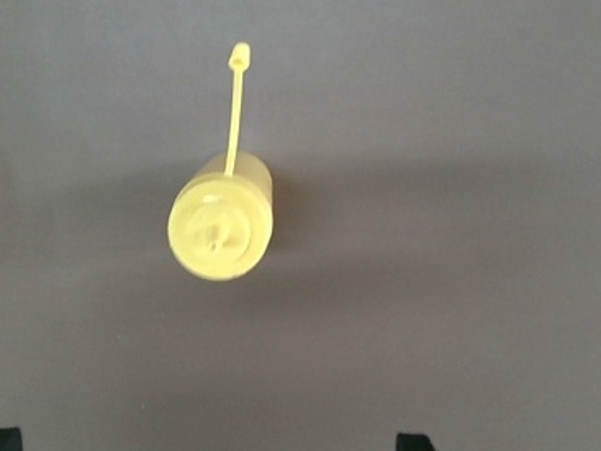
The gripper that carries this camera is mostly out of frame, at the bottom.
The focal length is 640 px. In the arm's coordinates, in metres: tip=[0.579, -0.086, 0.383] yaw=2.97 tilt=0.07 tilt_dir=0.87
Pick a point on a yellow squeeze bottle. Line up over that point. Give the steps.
Yellow squeeze bottle: at (221, 222)
Where the gripper would land: (247, 252)
Offset right in the image ~ -0.016 m
Offset up in the image ~ 0.020 m
Image right, in the arm's axes = (cos(yaw), sin(yaw)) = (cos(2.97), sin(2.97)) = (-0.985, 0.171)
Image up, in the arm's axes = (-sin(yaw), cos(yaw)) = (-0.171, -0.985)
Move = offset right * image right + offset up * image up = -0.016 * (-0.985, 0.171) + 0.020 * (-0.171, -0.985) = (0.012, -0.022) m
Target = tip + move = (0.579, -0.086) + (0.012, -0.022) = (0.591, -0.108) m
Length of the move = sqrt(0.012**2 + (-0.022)**2) = 0.025 m
Lined up before moving (within 0.02 m)? 0.025 >= 0.02, so no
